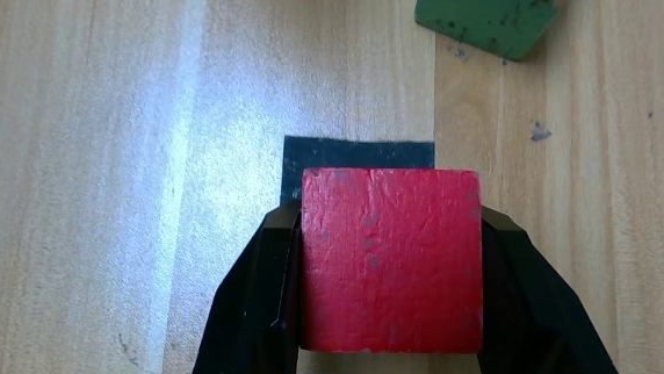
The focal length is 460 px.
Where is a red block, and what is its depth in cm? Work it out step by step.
Location: (393, 258)
Edges: (383, 167), (383, 352)
Apparent span = 352 − 167 = 185 px
Real span ≈ 4.1 cm
Distance = focal length × real span ÷ apparent span = 460 × 4.1 ÷ 185 = 10.2 cm
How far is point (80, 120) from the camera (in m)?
0.150
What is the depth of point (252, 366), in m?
0.074
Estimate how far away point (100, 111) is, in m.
0.151
